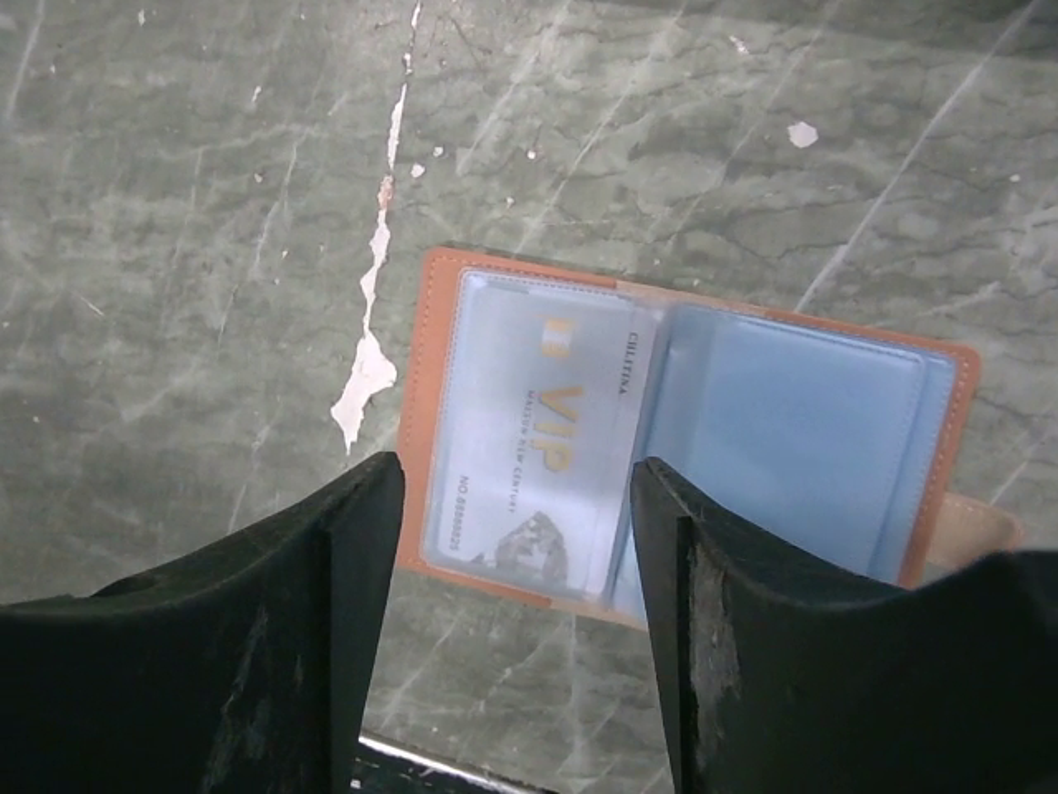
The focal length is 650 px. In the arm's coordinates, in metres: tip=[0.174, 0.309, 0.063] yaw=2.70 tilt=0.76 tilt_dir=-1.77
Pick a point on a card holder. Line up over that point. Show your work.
Card holder: at (552, 376)
Spot straight below the gripper: (565, 427)
Gap right in the image ≈ -0.004 m
Gap up in the image ≈ 0.016 m
Image right, in the arm's axes = (cos(yaw), sin(yaw)) = (cos(2.70), sin(2.70)) = (-0.904, 0.427)
Image up, in the arm's axes = (-sin(yaw), cos(yaw)) = (-0.427, -0.904)
Move = gap right × image right + gap up × image up = -0.004 × (-0.904, 0.427) + 0.016 × (-0.427, -0.904) = (-0.003, -0.016) m
Target = tip + move = (0.174, 0.309) + (-0.003, -0.016) = (0.171, 0.293) m
Distance to move = √((-0.003)² + (-0.016)²) = 0.016 m
Lined up before moving (within 0.02 m)? 0.016 < 0.02, so yes
